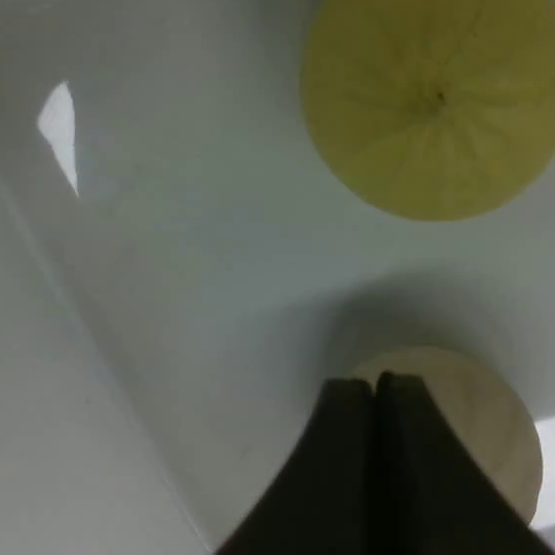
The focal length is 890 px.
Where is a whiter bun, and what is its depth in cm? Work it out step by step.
Location: (490, 428)
Opposite edges: (394, 350), (543, 473)
Apparent size = sqrt((543 - 394)^2 + (473 - 350)^2) = 193 px
Physical size: about 4.3 cm
Distance from the camera = focal length * physical size / apparent size = 890 * 4.3 / 193 = 19.8 cm
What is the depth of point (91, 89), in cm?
20.5
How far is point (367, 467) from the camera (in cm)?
9.2
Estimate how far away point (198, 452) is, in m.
0.23
